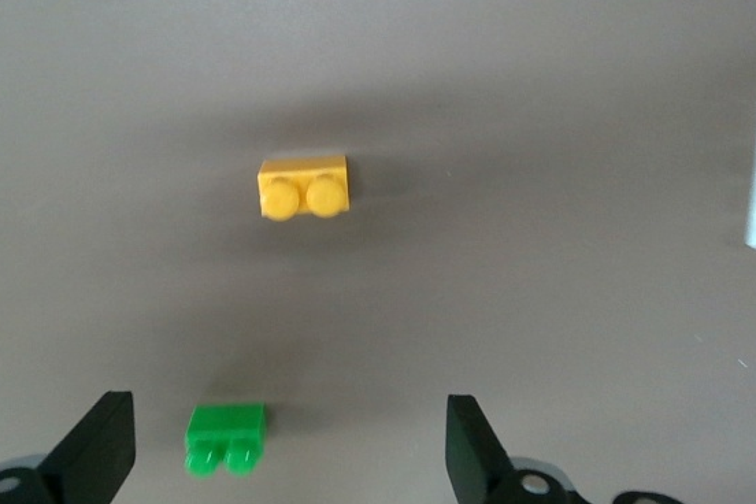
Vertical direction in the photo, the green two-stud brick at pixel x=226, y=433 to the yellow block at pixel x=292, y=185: up.
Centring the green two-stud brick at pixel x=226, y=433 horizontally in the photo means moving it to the right.
